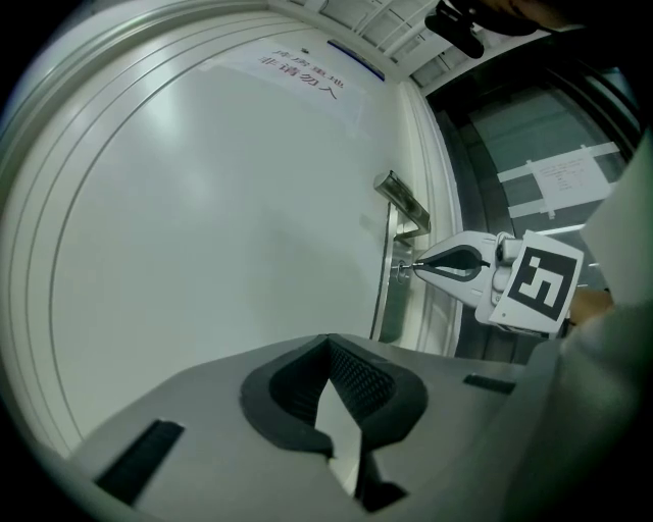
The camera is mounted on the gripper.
Q: Check whether the distance from the camera to the key at x=408, y=268 exceeds 10 centimeters. Answer yes or no.
A: yes
Q: Hey, which is nearer the camera, the point at x=301, y=330 or the point at x=442, y=231?
A: the point at x=301, y=330
Q: How much distance separates the camera from the point at x=294, y=170? No need to be exact.
A: about 18 centimeters
